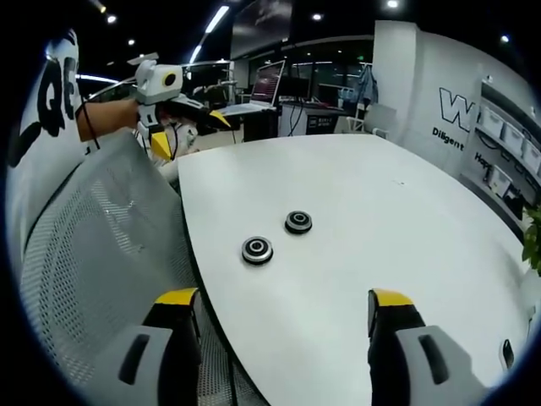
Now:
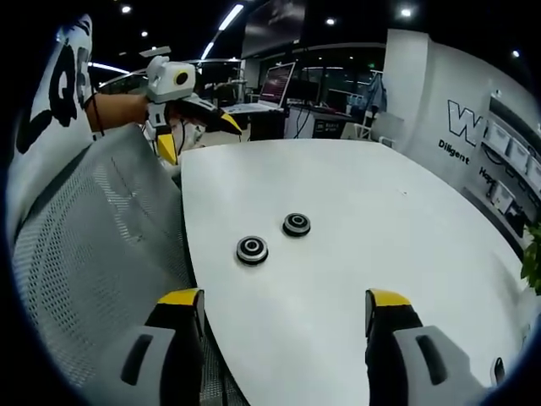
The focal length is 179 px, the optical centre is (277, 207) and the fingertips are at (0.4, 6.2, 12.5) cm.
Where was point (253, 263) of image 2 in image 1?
[259, 263]
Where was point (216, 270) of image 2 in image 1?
[223, 272]
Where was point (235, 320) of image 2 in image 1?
[245, 321]
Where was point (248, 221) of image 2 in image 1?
[250, 221]
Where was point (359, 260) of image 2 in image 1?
[361, 254]
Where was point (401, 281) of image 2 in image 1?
[402, 274]
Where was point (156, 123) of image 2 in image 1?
[148, 123]
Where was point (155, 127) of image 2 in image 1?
[147, 127]
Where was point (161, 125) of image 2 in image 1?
[154, 124]
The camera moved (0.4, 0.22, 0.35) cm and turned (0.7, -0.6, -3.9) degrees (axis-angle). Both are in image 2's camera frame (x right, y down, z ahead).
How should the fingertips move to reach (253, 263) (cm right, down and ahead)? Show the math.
Match in image 1: (259, 263)
Lens distortion: small
Without the rotation = (259, 263) rotated by (-0.7, 0.6, 3.9) degrees = (257, 264)
Shift in x = 257 − 253 = 4 px, too small to triangulate
Depth by eye ≈ 22.7 cm
Right of the camera ≈ -3.2 cm
Down from the camera ≈ 7.5 cm
From the fingertips = (right, down, depth) − fingertips = (-3.2, 7.5, 22.7) − (0.4, 6.2, 12.5) = (-3.6, 1.3, 10.2) cm
Is that point where the fingertips would close? no
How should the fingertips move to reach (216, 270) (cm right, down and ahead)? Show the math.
Match in image 1: (223, 272)
Lens distortion: small
Without the rotation = (223, 272) rotated by (-0.7, 0.6, 3.9) degrees = (220, 270)
Shift in x = 220 − 216 = 4 px, too small to triangulate
Depth by eye ≈ 21.8 cm
Right of the camera ≈ -8.1 cm
Down from the camera ≈ 8.4 cm
From the fingertips = (right, down, depth) − fingertips = (-8.1, 8.4, 21.8) − (0.4, 6.2, 12.5) = (-8.5, 2.2, 9.3) cm
Is that point where the fingertips would close? no
